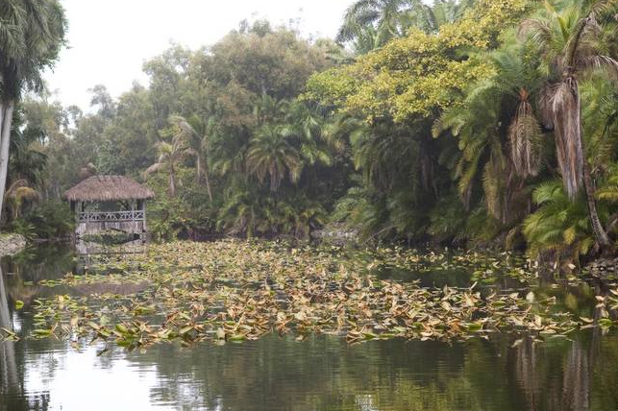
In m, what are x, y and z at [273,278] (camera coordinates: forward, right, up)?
(21.69, -0.83, -1.68)

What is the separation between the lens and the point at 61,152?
250 ft

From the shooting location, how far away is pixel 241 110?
183 feet

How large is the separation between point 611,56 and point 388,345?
54.4 feet

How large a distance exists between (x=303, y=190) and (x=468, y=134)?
25.8m

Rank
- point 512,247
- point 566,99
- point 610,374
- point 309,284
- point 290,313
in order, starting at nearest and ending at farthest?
point 610,374 < point 290,313 < point 309,284 < point 566,99 < point 512,247

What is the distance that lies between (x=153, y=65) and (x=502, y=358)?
69.8 meters

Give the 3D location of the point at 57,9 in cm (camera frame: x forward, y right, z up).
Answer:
(4250, -1148, 896)

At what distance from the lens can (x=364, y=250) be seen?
117ft

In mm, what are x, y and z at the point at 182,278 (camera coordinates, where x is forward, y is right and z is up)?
(21621, -2937, -1680)

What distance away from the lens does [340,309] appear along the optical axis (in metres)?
14.4

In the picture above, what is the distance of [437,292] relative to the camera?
16.9 metres

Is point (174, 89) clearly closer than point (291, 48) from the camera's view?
No

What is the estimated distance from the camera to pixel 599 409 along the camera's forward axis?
755cm

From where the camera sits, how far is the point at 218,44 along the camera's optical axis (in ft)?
188

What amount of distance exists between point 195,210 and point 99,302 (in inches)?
1683

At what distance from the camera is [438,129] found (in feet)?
108

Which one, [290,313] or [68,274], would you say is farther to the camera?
[68,274]

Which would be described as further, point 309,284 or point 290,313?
point 309,284

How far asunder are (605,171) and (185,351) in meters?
17.0

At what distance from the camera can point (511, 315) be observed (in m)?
13.0

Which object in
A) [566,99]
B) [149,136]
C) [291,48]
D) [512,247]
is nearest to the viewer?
[566,99]

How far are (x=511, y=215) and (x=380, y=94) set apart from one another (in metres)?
8.21
